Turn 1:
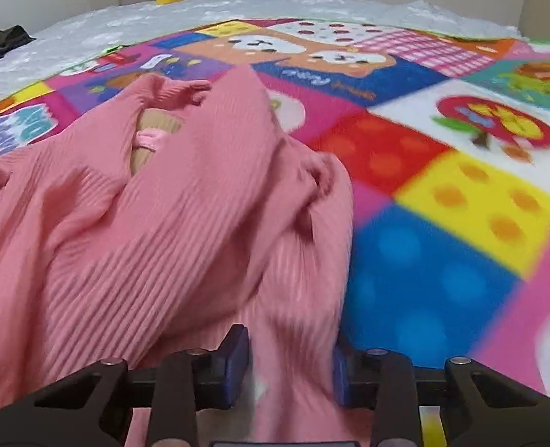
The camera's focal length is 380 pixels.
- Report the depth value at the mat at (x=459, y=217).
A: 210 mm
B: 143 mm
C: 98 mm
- A: 210 mm
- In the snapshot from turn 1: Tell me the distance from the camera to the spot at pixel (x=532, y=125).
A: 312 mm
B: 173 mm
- A: 312 mm
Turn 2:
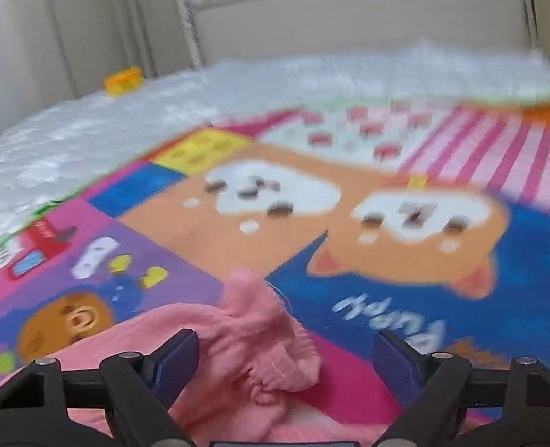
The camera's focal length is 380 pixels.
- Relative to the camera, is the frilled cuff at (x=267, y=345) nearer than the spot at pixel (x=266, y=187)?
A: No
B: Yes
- B: Yes
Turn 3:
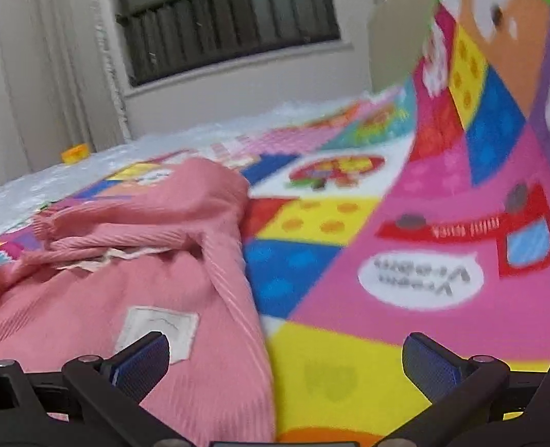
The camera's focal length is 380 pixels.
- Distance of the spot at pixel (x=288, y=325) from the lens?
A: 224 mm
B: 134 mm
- A: 224 mm
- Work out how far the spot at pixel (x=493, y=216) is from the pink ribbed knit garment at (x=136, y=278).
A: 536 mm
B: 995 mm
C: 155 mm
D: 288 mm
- D: 288 mm
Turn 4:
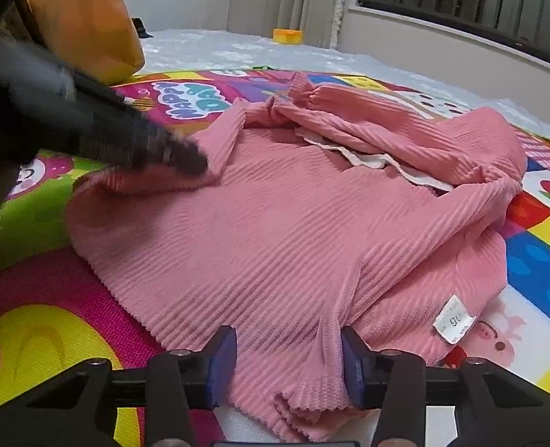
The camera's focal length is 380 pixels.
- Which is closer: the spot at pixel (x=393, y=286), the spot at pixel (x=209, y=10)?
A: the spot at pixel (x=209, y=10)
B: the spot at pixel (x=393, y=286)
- B: the spot at pixel (x=393, y=286)
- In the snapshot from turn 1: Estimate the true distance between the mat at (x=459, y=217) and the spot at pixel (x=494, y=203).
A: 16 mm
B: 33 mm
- B: 33 mm
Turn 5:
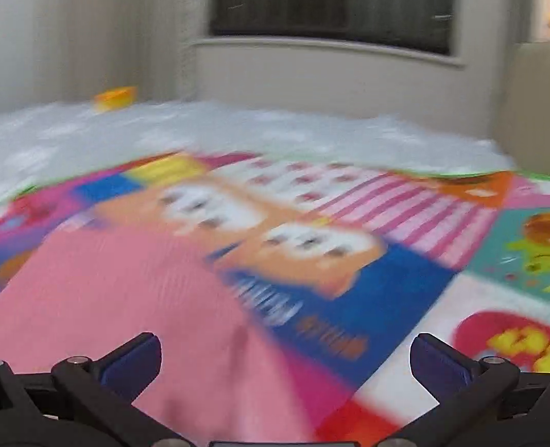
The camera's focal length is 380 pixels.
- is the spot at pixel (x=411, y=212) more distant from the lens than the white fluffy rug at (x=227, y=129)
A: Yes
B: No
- B: No
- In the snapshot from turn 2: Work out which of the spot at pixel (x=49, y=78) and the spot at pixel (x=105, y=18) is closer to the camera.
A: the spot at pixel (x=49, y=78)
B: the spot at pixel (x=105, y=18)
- A: the spot at pixel (x=49, y=78)
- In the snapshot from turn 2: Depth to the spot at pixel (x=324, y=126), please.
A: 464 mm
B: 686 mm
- A: 464 mm
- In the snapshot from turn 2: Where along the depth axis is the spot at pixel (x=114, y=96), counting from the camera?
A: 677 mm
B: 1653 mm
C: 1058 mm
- C: 1058 mm
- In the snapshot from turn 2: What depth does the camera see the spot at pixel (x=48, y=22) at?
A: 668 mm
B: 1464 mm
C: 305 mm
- B: 1464 mm
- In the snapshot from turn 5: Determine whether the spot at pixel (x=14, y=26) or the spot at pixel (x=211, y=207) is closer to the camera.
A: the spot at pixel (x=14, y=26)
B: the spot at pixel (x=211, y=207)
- B: the spot at pixel (x=211, y=207)
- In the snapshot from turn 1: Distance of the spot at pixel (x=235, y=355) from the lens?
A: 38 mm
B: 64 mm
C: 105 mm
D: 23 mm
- C: 105 mm
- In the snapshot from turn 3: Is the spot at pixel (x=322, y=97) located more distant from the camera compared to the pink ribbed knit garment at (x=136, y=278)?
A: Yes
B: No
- A: Yes
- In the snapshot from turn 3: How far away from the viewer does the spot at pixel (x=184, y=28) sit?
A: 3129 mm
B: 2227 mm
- B: 2227 mm
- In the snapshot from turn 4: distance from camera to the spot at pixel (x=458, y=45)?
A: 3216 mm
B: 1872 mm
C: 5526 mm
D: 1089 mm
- B: 1872 mm
